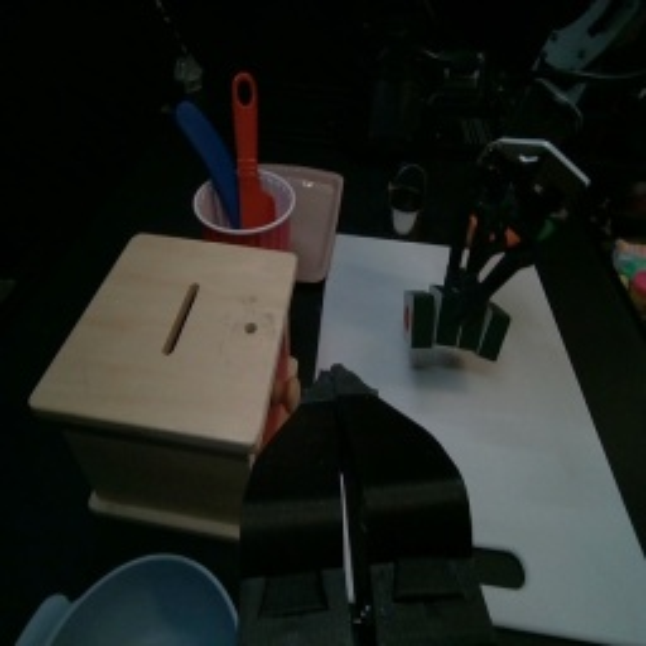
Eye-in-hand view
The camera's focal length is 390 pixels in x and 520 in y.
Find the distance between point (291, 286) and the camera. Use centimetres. 26.9 cm
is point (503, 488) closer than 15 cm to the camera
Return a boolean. false
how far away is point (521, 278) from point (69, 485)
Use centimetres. 44.4 cm
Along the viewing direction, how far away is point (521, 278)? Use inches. 16.7 in
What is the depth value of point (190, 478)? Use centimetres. 23.1 cm
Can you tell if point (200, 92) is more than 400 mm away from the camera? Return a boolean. true
